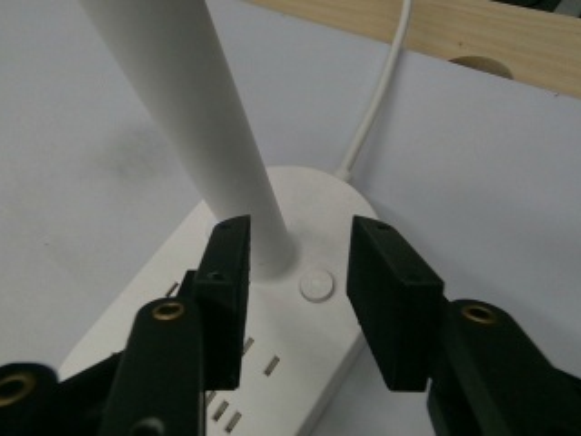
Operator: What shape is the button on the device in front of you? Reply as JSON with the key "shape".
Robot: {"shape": "round"}
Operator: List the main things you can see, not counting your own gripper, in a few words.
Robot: White base with slots and button, upright post, cable, tabletop
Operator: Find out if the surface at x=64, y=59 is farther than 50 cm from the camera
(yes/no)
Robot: No.
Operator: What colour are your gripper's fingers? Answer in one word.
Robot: Black
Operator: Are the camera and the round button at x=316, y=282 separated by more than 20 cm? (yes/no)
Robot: No.
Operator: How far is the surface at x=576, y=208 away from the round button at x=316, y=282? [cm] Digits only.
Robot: 12.5
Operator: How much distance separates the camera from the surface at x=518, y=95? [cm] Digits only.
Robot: 22.1
